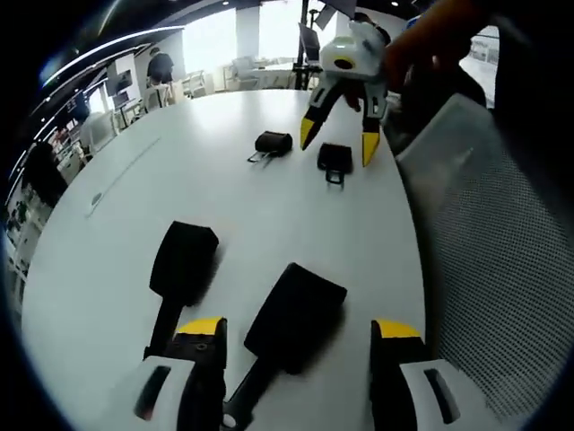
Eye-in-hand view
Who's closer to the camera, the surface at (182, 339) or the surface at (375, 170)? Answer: surface at (182, 339)
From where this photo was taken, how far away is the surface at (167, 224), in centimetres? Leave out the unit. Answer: 19.7
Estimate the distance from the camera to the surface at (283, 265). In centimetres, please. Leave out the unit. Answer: 17.1
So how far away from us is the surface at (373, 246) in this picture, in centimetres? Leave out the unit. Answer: 18.4
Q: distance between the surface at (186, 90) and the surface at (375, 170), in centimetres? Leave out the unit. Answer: 427.6
